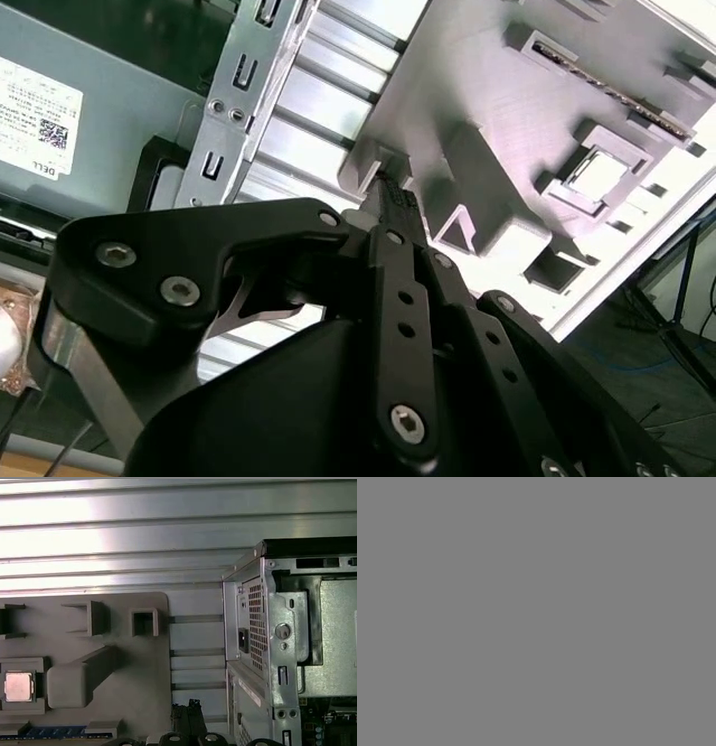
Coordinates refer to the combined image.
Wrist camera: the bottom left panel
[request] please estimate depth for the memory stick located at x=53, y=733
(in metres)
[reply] Depth: 0.325 metres.
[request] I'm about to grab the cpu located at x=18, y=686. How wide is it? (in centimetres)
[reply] I'd say 3.3 centimetres.
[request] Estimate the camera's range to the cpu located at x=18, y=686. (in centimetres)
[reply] Depth: 33.0 centimetres.
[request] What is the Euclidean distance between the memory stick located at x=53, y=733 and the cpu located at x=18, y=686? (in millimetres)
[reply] Straight line: 66 millimetres.
